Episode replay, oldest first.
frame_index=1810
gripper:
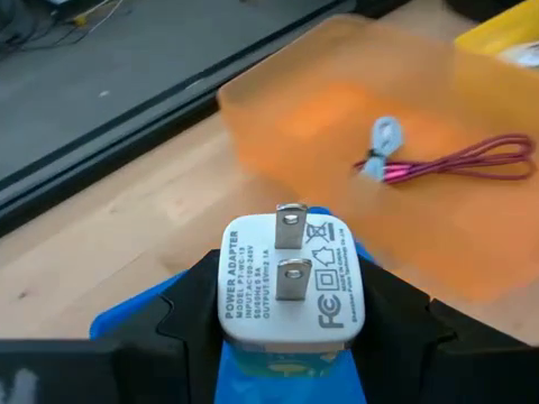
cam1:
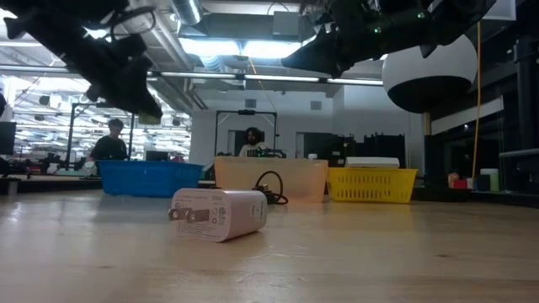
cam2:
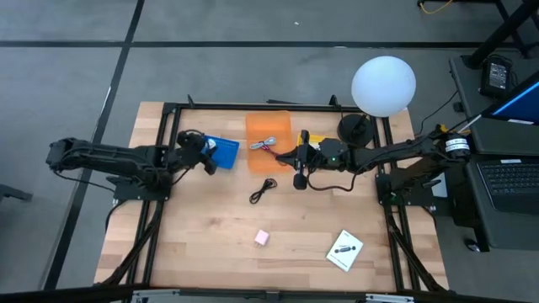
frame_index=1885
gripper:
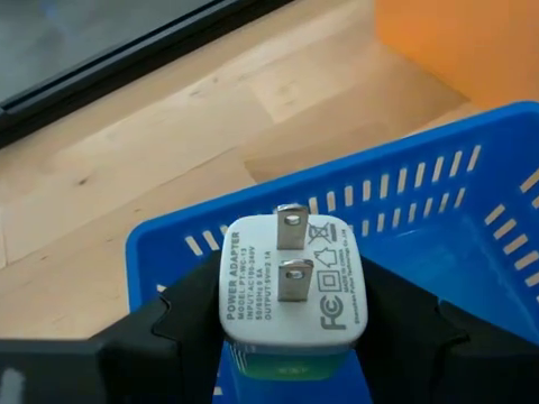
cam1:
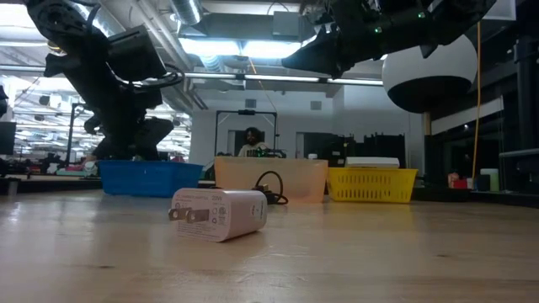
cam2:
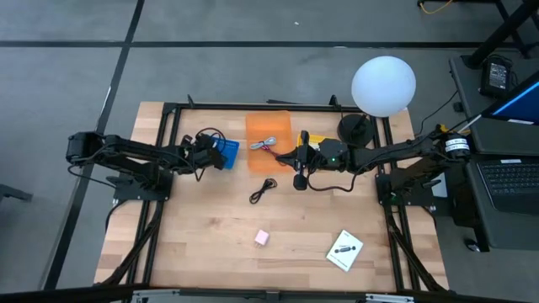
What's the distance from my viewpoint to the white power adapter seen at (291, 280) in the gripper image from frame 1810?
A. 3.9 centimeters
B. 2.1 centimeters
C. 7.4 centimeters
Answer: C. 7.4 centimeters
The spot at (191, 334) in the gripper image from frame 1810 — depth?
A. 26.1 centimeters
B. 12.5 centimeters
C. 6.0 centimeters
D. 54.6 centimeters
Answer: C. 6.0 centimeters
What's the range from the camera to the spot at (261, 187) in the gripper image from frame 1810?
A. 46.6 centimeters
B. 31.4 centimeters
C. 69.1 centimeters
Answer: B. 31.4 centimeters
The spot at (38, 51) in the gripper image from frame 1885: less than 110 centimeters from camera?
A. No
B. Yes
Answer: A. No
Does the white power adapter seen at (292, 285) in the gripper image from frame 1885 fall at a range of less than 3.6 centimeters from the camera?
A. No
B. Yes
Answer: A. No
